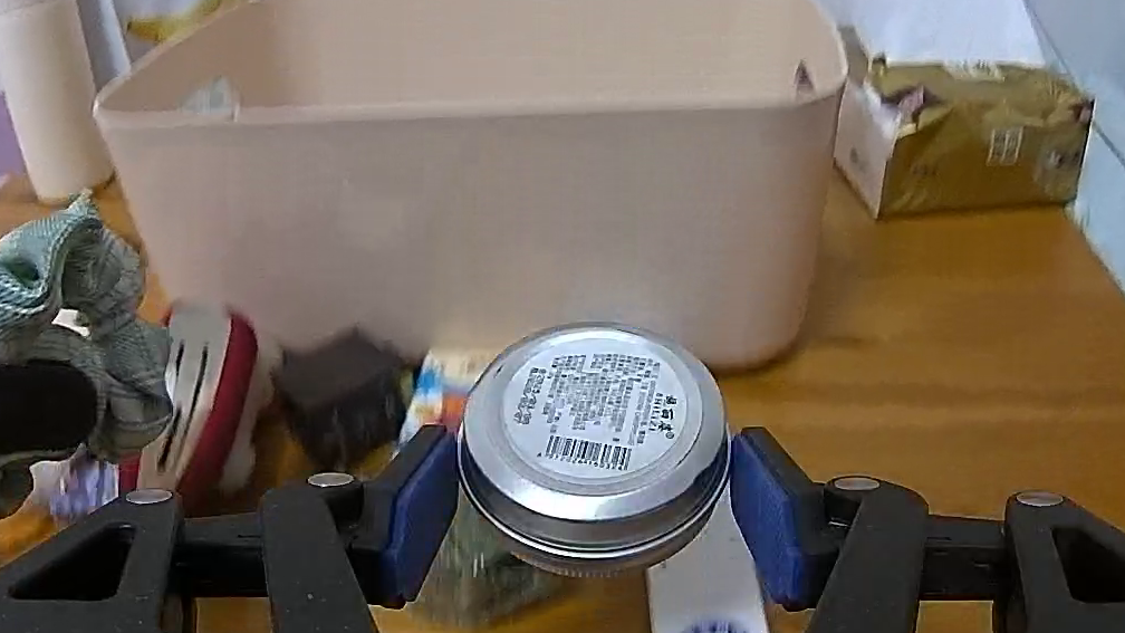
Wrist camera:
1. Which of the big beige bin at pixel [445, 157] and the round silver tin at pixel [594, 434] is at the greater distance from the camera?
big beige bin
